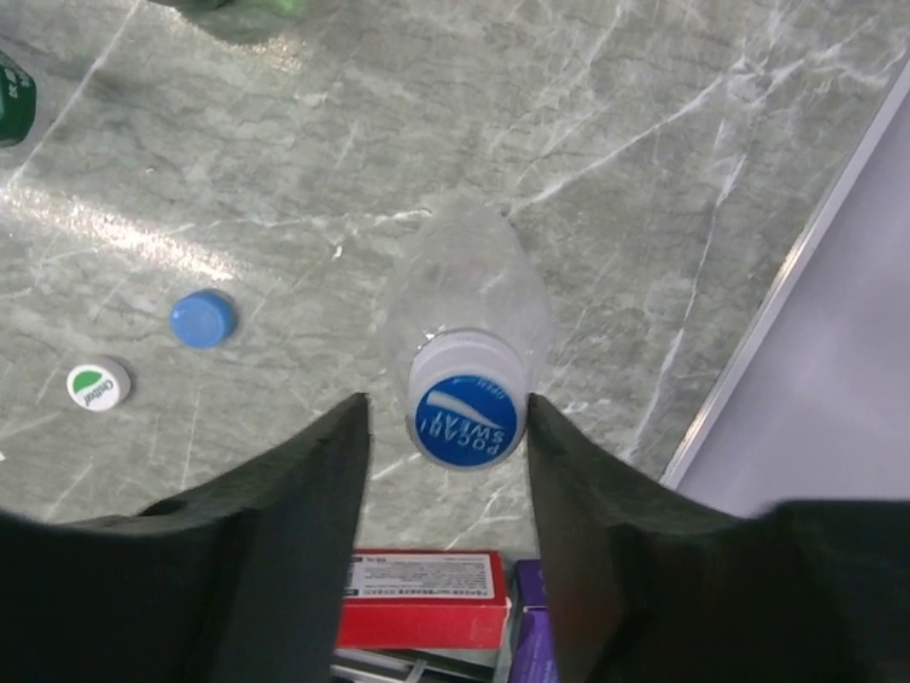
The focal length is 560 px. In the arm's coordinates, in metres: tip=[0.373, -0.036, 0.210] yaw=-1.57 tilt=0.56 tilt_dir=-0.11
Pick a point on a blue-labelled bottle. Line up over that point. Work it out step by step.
Blue-labelled bottle: at (465, 330)
Where the gripper would land: (445, 407)
Gap right in the picture ≈ 0.005 m
Gap up in the picture ≈ 0.021 m
Picture right, in the arm's axes = (cos(yaw), sin(yaw)) = (cos(-1.57), sin(-1.57)) = (0.001, -1.000)
Picture up, in the arm's axes = (-sin(yaw), cos(yaw)) = (1.000, 0.001)
Move = gap right × picture right + gap up × picture up = 0.005 × (0.001, -1.000) + 0.021 × (1.000, 0.001) = (0.021, -0.005) m
New position = tip + move = (0.373, -0.036) + (0.021, -0.005) = (0.394, -0.041) m
Length of the move = √(0.021² + (-0.005)²) = 0.022 m
Lined up before the move (within 0.02 m)? 0.022 ≥ 0.02, so no
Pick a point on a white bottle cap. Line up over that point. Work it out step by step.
White bottle cap: at (469, 383)
Where the gripper would land: (445, 407)
Gap right in the picture ≈ 0.005 m
Gap up in the picture ≈ 0.014 m
Picture right, in the arm's axes = (cos(yaw), sin(yaw)) = (cos(-1.57), sin(-1.57)) = (0.001, -1.000)
Picture up, in the arm's axes = (-sin(yaw), cos(yaw)) = (1.000, 0.001)
Move = gap right × picture right + gap up × picture up = 0.005 × (0.001, -1.000) + 0.014 × (1.000, 0.001) = (0.014, -0.005) m
New position = tip + move = (0.373, -0.036) + (0.014, -0.005) = (0.387, -0.041) m
Length of the move = √(0.014² + (-0.005)²) = 0.015 m
Lined up before the move (within 0.02 m)? 0.015 < 0.02, so yes
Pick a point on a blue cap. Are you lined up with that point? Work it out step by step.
Blue cap: at (204, 319)
Where the gripper would land: (445, 407)
Gap right in the picture ≈ -0.138 m
Gap up in the picture ≈ -0.026 m (measured in the arm's xy plane; from this camera angle, the point appears above the landing spot)
Picture right, in the arm's axes = (cos(yaw), sin(yaw)) = (cos(-1.57), sin(-1.57)) = (0.001, -1.000)
Picture up, in the arm's axes = (-sin(yaw), cos(yaw)) = (1.000, 0.001)
Move = gap right × picture right + gap up × picture up = -0.138 × (0.001, -1.000) + (-0.026) × (1.000, 0.001) = (-0.026, 0.138) m
New position = tip + move = (0.373, -0.036) + (-0.026, 0.138) = (0.347, 0.102) m
Length of the move = √((-0.026)² + 0.138²) = 0.140 m
Lined up (within 0.02 m)? 0.140 ≥ 0.02, so no
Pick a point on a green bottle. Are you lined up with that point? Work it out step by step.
Green bottle: at (26, 107)
Where the gripper would land: (445, 407)
Gap right in the picture ≈ -0.192 m
Gap up in the picture ≈ 0.087 m
Picture right, in the arm's axes = (cos(yaw), sin(yaw)) = (cos(-1.57), sin(-1.57)) = (0.001, -1.000)
Picture up, in the arm's axes = (-sin(yaw), cos(yaw)) = (1.000, 0.001)
Move = gap right × picture right + gap up × picture up = -0.192 × (0.001, -1.000) + 0.087 × (1.000, 0.001) = (0.087, 0.192) m
New position = tip + move = (0.373, -0.036) + (0.087, 0.192) = (0.460, 0.156) m
Length of the move = √(0.087² + 0.192²) = 0.211 m
Lined up (within 0.02 m)? 0.211 ≥ 0.02, so no
